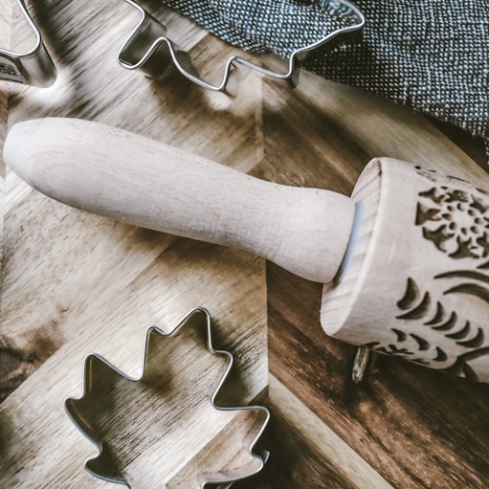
So which is further, the maple leaf cookie cutter at (165, 423) or the wooden handle of rolling pin at (182, 192)?
=> The maple leaf cookie cutter.
The spot at (165, 302) closer than 100 mm to the lens?
=> Nope.
what depth is the spot at (390, 106) at
=> Around 246 mm.
Let me know the depth of the spot at (1, 295).
=> Around 243 mm.
Please tell me the depth of the spot at (263, 147) as seen from the camera.
=> Around 246 mm.
Estimate the true distance between the wooden handle of rolling pin at (182, 192) and the maple leaf cookie cutter at (165, 423).
=> Around 75 mm.
For the log: distance between the spot at (1, 295) and the spot at (390, 106)?
=> Around 130 mm.
